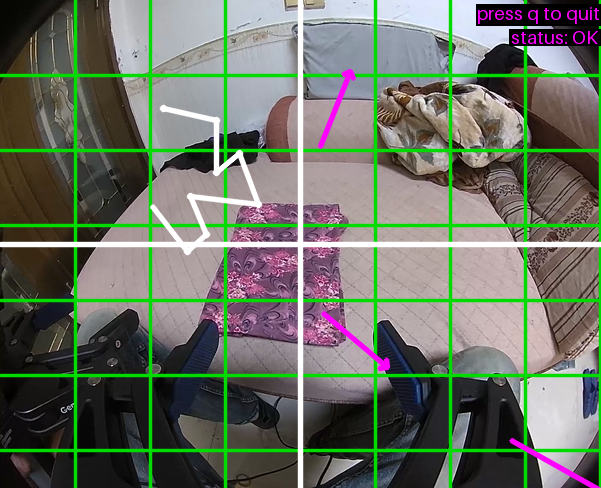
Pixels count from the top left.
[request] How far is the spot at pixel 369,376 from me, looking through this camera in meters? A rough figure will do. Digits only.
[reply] 0.29
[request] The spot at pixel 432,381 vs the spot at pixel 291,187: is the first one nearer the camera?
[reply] Yes
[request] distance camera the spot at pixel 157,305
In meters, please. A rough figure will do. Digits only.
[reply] 0.39
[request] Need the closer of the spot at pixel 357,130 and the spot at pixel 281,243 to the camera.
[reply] spot at pixel 281,243
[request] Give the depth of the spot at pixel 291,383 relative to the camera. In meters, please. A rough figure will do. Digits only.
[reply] 0.31
